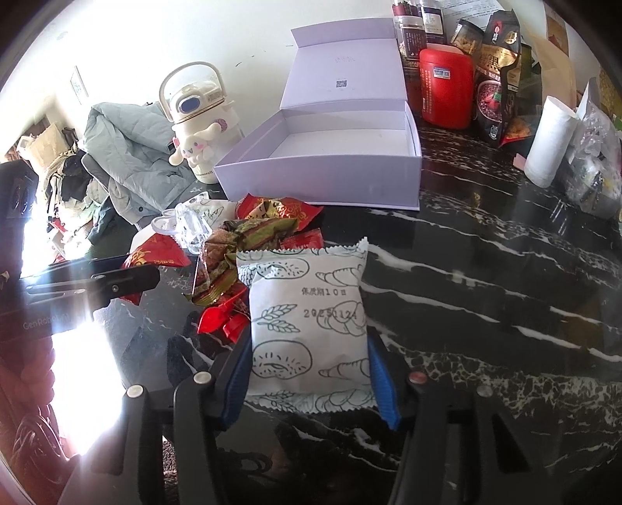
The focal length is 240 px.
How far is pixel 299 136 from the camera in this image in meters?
0.382

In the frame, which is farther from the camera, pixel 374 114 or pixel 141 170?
pixel 141 170

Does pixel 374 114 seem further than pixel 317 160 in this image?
Yes

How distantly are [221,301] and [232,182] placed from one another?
5.97 inches

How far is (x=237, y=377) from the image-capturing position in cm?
8.0

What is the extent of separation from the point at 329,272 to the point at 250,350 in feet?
0.174

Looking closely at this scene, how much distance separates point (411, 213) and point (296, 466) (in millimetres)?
231

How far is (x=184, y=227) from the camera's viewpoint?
0.213 metres

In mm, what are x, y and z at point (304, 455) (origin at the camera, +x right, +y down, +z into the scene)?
(-3, 114, 113)

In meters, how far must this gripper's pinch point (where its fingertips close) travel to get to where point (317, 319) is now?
0.031

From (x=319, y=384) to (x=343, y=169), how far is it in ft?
0.597

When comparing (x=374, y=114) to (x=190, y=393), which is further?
(x=374, y=114)

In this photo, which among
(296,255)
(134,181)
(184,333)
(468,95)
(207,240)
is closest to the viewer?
(296,255)

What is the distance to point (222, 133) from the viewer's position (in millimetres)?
267

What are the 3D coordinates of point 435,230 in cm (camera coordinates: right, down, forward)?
(11.6, -3.5, 19.6)

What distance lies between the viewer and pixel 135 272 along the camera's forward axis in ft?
0.437

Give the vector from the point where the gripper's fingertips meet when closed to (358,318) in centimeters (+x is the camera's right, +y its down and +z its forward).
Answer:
(2.1, -1.4, -2.3)

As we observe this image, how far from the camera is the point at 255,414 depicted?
0.442 ft

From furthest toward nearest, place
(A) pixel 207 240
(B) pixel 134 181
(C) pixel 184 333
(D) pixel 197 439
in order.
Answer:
(B) pixel 134 181, (C) pixel 184 333, (A) pixel 207 240, (D) pixel 197 439

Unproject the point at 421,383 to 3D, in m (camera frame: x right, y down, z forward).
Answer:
(0.039, 0.040, 0.070)

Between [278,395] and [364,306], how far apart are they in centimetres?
9.5

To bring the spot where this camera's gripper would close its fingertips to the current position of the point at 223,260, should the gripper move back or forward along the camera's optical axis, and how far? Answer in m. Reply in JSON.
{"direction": "forward", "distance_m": 0.035}

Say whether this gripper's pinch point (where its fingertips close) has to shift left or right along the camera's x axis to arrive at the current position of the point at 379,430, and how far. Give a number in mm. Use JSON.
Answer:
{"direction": "right", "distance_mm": 41}

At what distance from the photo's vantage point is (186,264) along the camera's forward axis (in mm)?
173

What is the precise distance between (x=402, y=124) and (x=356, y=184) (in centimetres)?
22.5

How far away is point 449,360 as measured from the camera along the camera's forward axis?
12.9 centimetres

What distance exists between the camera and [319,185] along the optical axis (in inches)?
8.97
